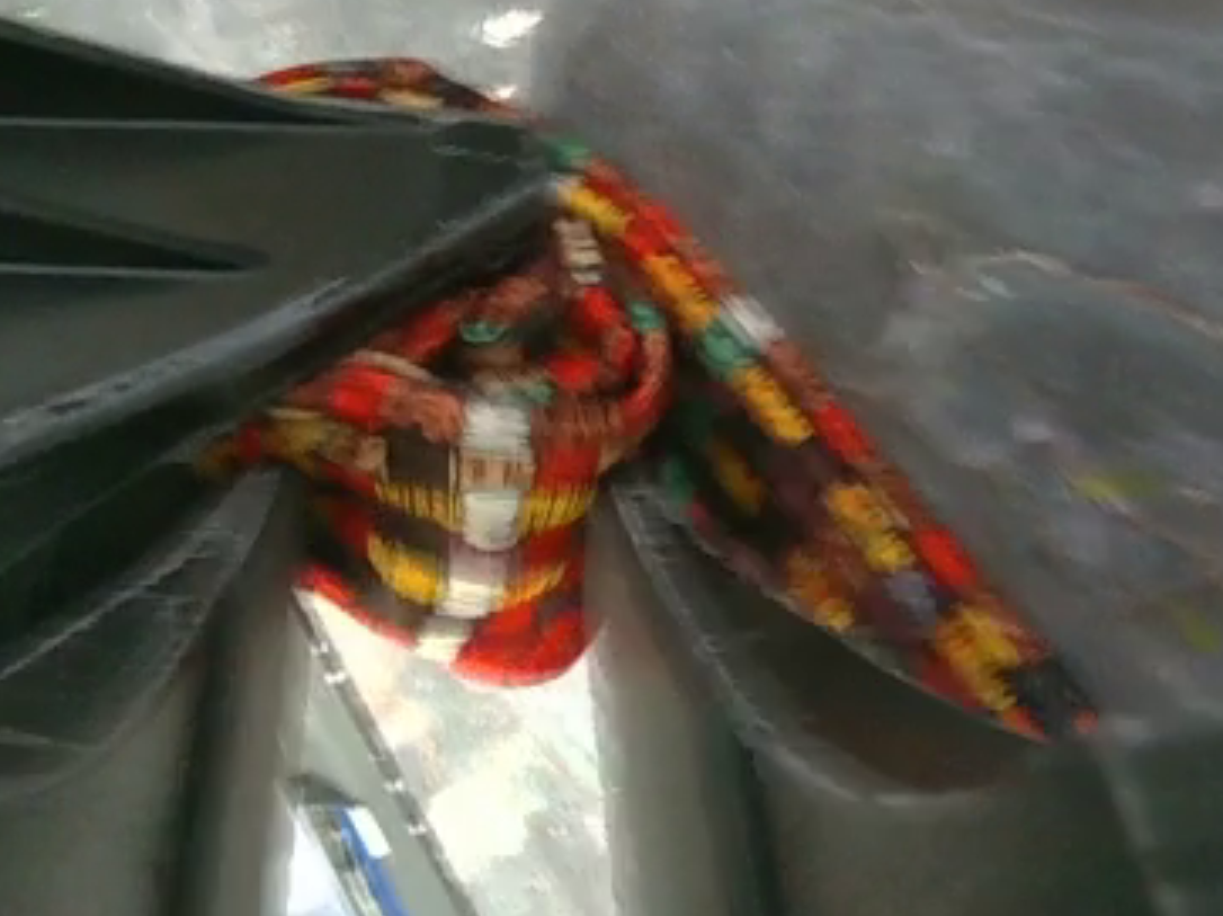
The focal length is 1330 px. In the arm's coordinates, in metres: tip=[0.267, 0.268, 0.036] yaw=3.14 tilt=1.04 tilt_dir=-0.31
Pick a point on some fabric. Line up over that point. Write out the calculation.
Fabric: at (457, 451)
Where the gripper would land: (653, 402)
Gap right in the image ≈ 0.008 m (as if seen from straight overhead; perspective puts the point's pixel left of the landing spot)
Gap up in the image ≈ 0.013 m (as if seen from straight overhead; perspective puts the point's pixel below the landing spot)
Image right, in the arm's axes = (cos(yaw), sin(yaw)) = (cos(3.14), sin(3.14)) = (-1.000, 0.002)
Image up, in the arm's axes = (-sin(yaw), cos(yaw)) = (-0.002, -1.000)
Move = gap right * image right + gap up * image up = 0.008 * (-1.000, 0.002) + 0.013 * (-0.002, -1.000) = (-0.008, -0.013) m
New position = tip + move = (0.267, 0.268) + (-0.008, -0.013) = (0.259, 0.255) m
Distance to move = sqrt((-0.008)^2 + (-0.013)^2) = 0.015 m
Already lined up (within 0.02 m)? 0.015 < 0.02, so yes
